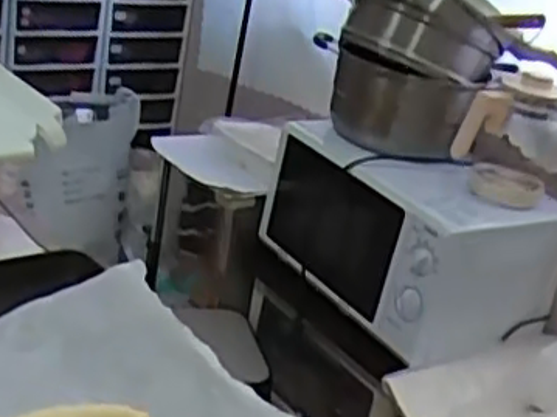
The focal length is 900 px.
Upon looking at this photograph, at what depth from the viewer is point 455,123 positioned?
5.541 ft

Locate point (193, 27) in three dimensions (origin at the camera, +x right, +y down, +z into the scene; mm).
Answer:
(-263, -558, 2812)

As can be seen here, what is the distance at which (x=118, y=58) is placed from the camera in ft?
9.437

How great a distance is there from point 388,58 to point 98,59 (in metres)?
1.332

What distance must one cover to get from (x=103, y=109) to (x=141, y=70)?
0.454 meters

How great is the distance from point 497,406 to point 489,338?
25.0 cm

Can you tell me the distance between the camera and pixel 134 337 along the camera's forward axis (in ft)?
2.630

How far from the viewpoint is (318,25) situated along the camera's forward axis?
180.9 cm

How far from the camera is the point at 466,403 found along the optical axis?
1.391 m

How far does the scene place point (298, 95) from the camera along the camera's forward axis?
2.209m

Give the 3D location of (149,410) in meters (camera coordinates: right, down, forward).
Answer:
(-0.106, 0.166, 0.739)

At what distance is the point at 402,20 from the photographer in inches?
62.96

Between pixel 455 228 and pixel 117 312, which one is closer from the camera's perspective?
pixel 117 312

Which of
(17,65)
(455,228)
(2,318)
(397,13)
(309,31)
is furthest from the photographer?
(17,65)

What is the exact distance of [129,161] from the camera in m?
2.684

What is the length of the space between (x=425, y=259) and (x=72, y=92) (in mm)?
1395

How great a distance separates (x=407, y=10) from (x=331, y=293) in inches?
20.80

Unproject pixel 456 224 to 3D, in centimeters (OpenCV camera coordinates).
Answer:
(29.2, 2.5, 147.9)

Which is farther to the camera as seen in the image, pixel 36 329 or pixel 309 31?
pixel 309 31

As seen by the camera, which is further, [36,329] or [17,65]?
[17,65]

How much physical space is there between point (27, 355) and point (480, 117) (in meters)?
0.985

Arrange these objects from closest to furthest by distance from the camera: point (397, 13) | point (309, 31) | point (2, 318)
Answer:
1. point (2, 318)
2. point (397, 13)
3. point (309, 31)

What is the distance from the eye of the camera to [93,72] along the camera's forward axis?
2.698 meters
